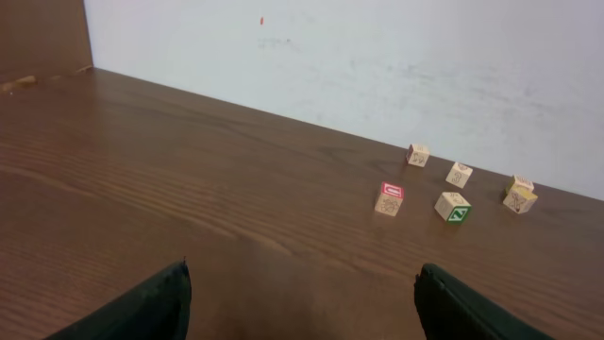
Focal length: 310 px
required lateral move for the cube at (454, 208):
right
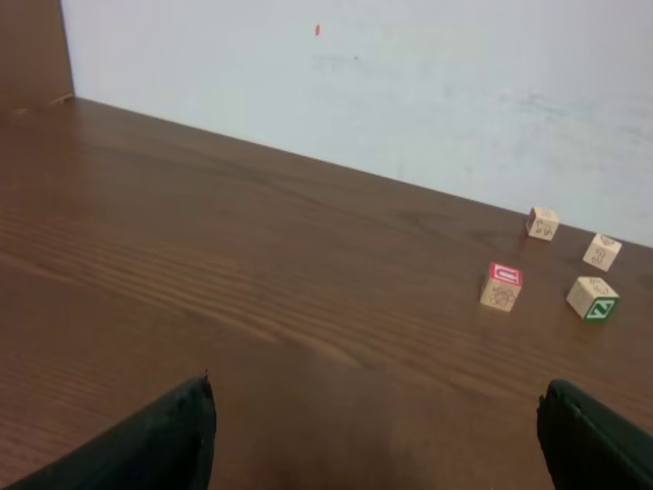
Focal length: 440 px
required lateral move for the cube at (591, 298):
right
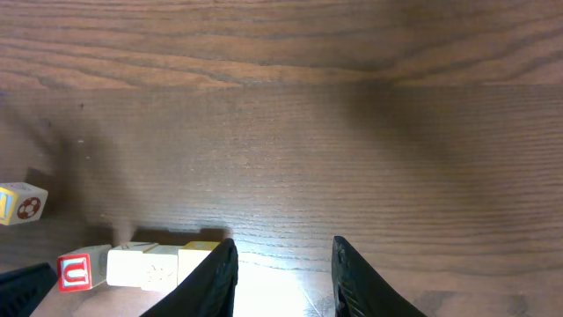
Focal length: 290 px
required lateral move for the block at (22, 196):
left
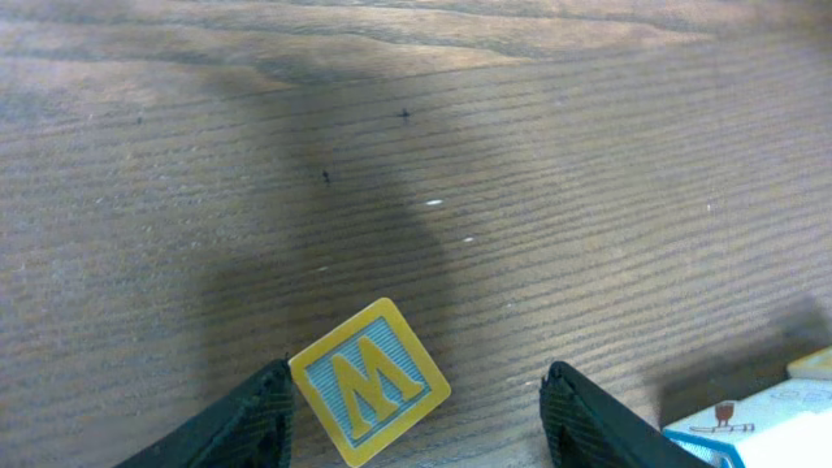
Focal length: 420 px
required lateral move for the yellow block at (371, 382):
left
